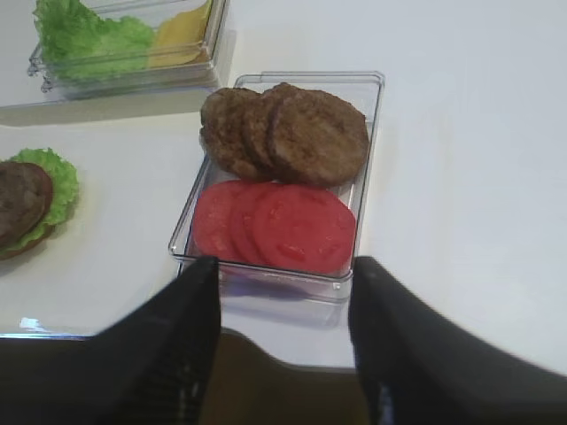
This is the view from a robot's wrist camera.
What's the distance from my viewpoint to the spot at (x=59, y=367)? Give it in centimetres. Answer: 6.3 cm
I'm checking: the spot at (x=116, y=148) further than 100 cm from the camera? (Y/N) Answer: N
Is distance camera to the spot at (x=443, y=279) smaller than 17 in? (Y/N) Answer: Y
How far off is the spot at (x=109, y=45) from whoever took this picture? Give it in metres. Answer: 0.499 m
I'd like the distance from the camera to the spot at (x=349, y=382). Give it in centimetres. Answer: 28.4 cm
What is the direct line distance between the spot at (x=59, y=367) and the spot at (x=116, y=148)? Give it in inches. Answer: 16.5 in
